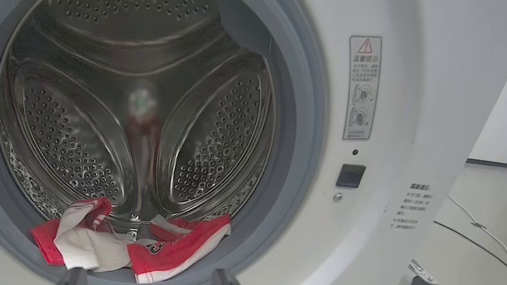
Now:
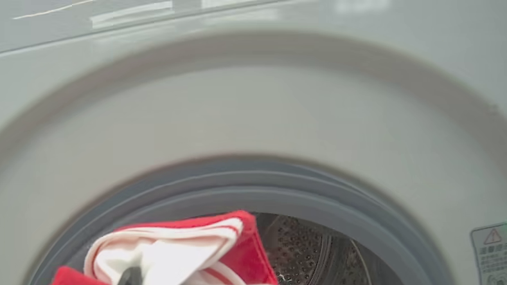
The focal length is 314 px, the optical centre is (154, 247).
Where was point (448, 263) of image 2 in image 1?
[328, 62]
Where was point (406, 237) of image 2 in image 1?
[302, 30]
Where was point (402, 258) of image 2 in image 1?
[295, 47]
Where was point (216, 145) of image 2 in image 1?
out of view
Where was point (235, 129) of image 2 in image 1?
out of view
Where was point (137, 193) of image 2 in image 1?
out of view
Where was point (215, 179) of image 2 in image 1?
out of view
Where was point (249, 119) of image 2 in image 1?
out of view
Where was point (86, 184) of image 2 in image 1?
out of view
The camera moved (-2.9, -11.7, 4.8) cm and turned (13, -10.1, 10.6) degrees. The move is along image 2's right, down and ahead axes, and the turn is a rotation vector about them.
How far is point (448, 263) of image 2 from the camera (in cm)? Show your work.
Same point in image 1: (328, 62)
Lens distortion: too large to triangulate
Depth by eye ~ 17.6 cm
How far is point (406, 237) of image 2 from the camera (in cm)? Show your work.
Same point in image 1: (302, 30)
Lens distortion: too large to triangulate
Depth by eye ~ 17.8 cm
